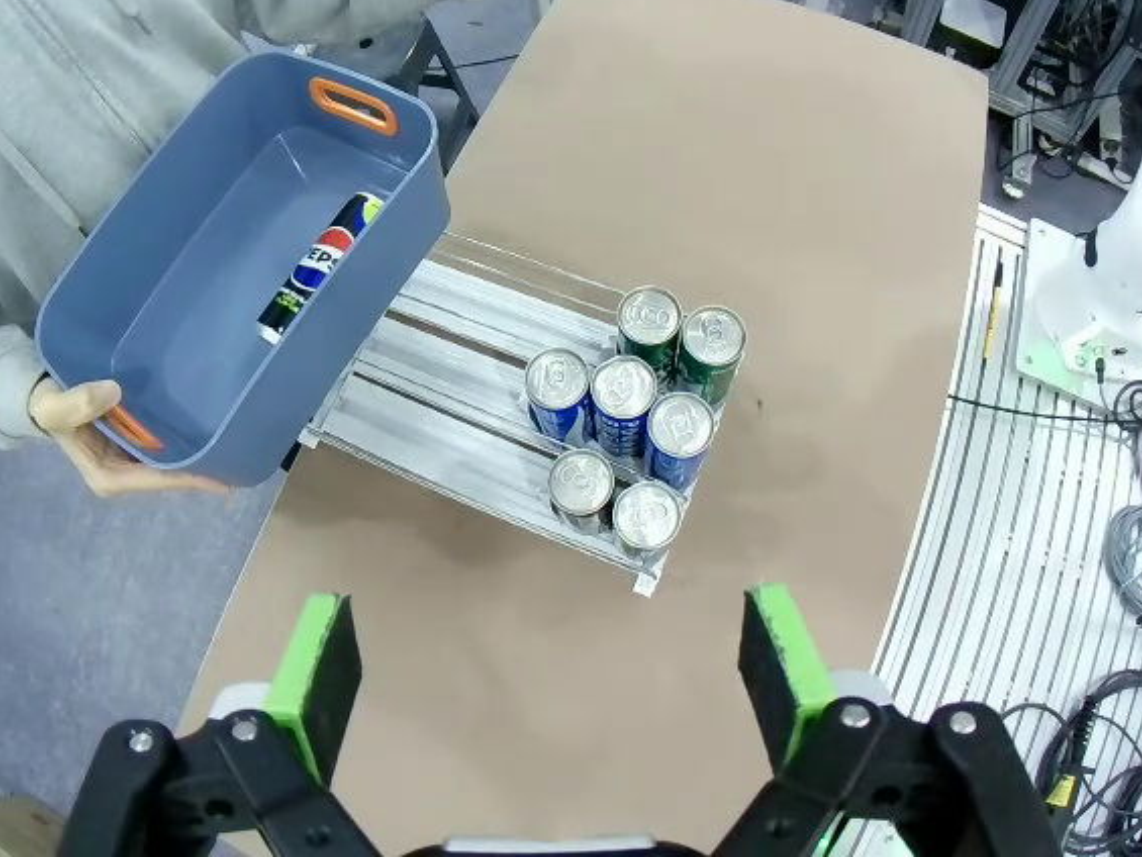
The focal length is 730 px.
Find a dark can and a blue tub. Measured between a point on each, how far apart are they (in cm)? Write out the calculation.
Dark can: at (680, 423), depth ≈ 54.2 cm
Blue tub: at (154, 310), depth ≈ 51.7 cm
Difference across the image ≈ 42.1 cm
Depth difference = 54.2 − 51.7 = 2.5 cm
Distance = √(difference across the image² + depth difference²) = √(42.1² + 2.5²) = 42.2 cm
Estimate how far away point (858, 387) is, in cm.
68.5
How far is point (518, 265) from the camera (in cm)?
76.1
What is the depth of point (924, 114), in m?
0.793
